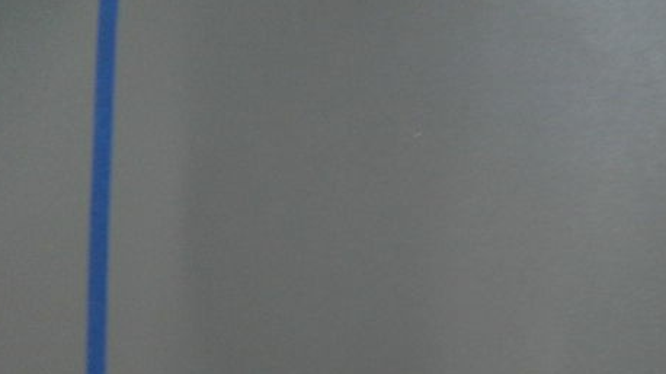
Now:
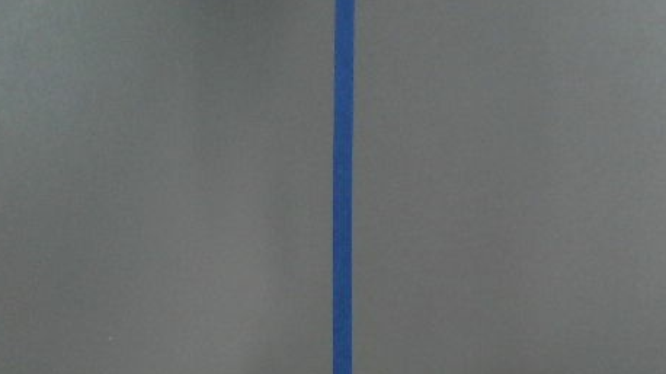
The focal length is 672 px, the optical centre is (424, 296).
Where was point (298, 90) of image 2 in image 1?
[60, 126]
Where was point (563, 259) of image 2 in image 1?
[311, 300]
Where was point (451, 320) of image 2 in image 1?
[203, 358]
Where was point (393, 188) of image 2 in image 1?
[150, 226]
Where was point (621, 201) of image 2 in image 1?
[366, 246]
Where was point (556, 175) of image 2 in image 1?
[306, 218]
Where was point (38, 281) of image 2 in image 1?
out of view
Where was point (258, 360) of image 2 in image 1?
out of view
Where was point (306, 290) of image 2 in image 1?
[60, 326]
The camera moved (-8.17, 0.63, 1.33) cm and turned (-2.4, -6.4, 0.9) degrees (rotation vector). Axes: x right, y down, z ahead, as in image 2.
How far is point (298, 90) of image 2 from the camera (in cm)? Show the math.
Match in image 1: (60, 126)
Lens distortion: small
With the camera's turn undone = (60, 126) rotated by (2.4, 6.4, -0.9) degrees = (146, 110)
Disparity in x = 146 - 298 = -152 px
Pixels from centre = 146 - 424 = -278 px
Depth = (focal length · move right - pixels from centre · move ahead) / disparity = (672 · (-8.17) - (-278) · 1.33) / (-152) = (-5490.24 - (-369.74)) / (-152) = -5120.5 / (-152) = 33.7 cm
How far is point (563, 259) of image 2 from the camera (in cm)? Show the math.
Match in image 1: (311, 300)
Lens distortion: small
With the camera's turn undone = (311, 300) rotated by (2.4, 6.4, -0.9) degrees = (387, 273)
Disparity in x = 387 - 563 = -176 px
Pixels from centre = 387 - 424 = -37 px
Depth = (focal length · move right - pixels from centre · move ahead) / disparity = (672 · (-8.17) - (-37) · 1.33) / (-176) = (-5490.24 - (-49.21)) / (-176) = -5441.03 / (-176) = 30.9 cm
